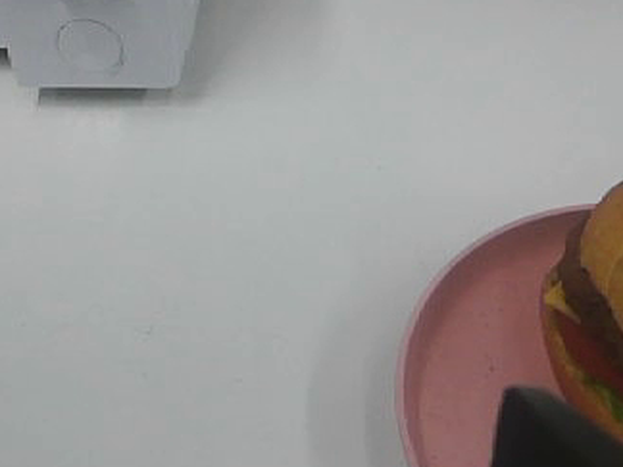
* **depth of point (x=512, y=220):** 0.470 metres
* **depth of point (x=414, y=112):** 0.524 metres
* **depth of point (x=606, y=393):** 0.373 metres
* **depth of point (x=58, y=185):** 0.490 metres
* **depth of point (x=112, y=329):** 0.429 metres
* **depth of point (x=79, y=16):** 0.485 metres
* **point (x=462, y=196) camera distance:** 0.481 metres
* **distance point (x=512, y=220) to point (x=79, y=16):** 0.240 metres
